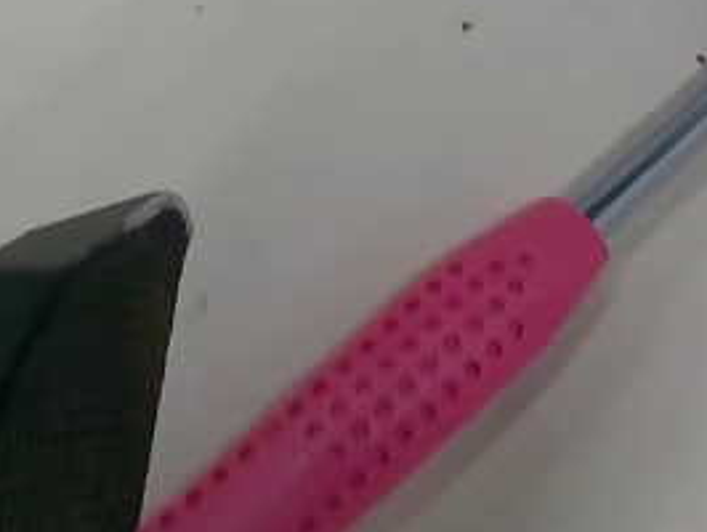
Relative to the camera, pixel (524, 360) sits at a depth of 0.157 m.
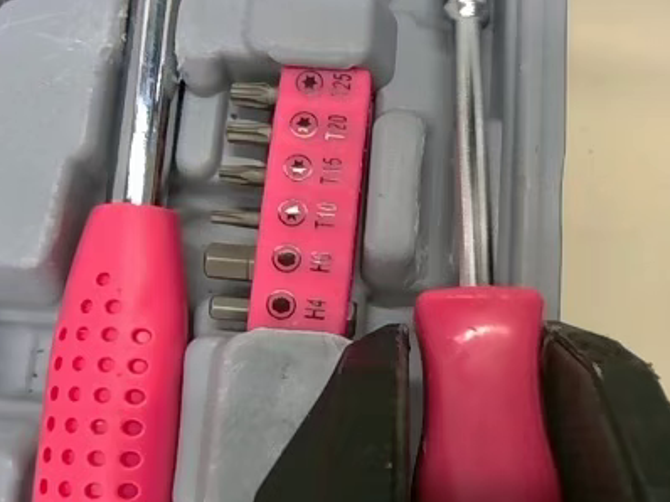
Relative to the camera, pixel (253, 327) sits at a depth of 0.111 m.
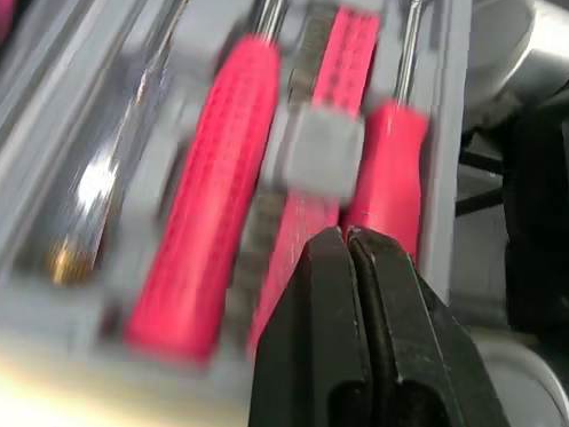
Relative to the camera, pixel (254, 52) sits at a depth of 0.142 m.
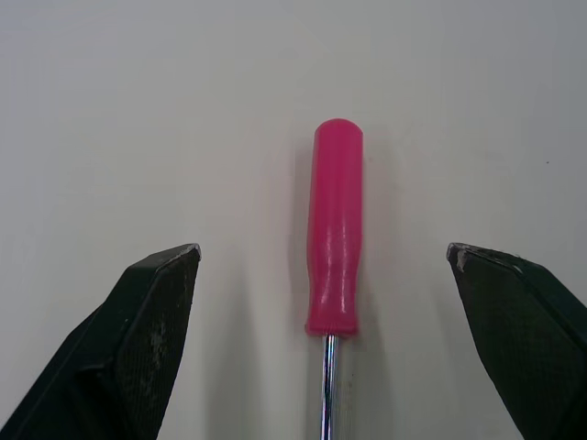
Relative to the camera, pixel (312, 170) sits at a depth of 0.147 m.
